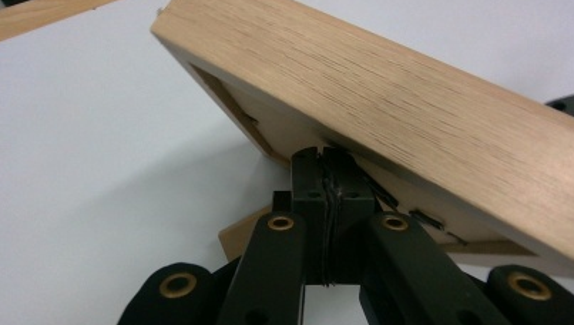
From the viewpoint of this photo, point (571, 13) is 320 mm away.
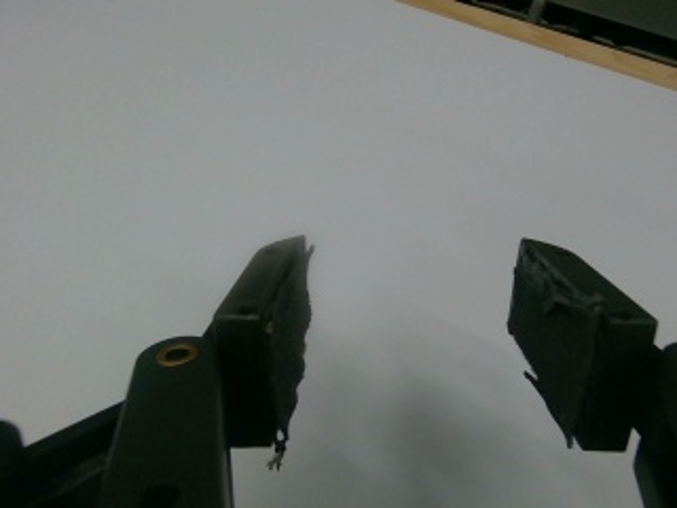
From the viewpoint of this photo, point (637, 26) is 1403 mm away.
